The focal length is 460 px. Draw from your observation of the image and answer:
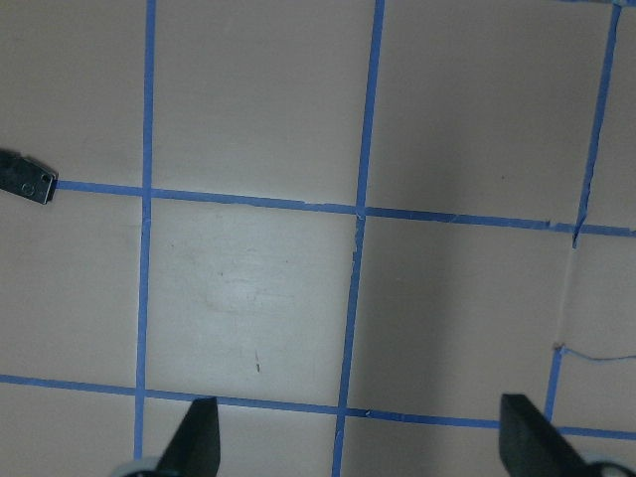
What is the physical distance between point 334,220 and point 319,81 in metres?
0.150

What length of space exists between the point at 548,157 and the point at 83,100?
1.674ft

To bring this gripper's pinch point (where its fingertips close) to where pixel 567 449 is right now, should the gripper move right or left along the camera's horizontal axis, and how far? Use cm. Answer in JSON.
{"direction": "right", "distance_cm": 4.8}

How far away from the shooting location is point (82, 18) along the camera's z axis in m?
0.491

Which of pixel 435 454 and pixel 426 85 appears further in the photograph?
pixel 435 454

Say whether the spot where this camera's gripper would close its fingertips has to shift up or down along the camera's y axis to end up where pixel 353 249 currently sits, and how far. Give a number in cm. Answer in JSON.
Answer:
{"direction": "up", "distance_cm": 4.7}

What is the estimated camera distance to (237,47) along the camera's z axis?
1.613 ft

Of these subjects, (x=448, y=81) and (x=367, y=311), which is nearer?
(x=448, y=81)

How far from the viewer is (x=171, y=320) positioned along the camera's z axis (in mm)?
538

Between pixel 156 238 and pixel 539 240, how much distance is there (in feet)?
1.412

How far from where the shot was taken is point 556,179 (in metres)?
0.504

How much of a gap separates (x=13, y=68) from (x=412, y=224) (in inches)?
18.52

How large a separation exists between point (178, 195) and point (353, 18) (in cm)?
26.8

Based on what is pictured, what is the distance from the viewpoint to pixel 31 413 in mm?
559

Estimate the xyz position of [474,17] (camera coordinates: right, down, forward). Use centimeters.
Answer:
(16.1, -23.3, 48.1)

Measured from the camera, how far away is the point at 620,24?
47.9 cm

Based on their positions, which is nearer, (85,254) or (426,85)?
(426,85)

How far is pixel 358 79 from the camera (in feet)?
1.620

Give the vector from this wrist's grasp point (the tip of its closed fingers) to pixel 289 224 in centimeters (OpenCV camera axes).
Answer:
(-4.7, -7.6, 35.8)

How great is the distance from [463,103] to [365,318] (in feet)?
0.854

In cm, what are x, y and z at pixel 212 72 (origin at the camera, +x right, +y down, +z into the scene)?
(-11.7, -18.1, 49.6)

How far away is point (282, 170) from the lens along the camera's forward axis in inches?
20.07

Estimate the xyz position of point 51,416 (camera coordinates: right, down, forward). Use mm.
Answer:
(-328, 215, 559)

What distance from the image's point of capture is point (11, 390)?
1.821 feet

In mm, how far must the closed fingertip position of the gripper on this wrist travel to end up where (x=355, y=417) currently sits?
420
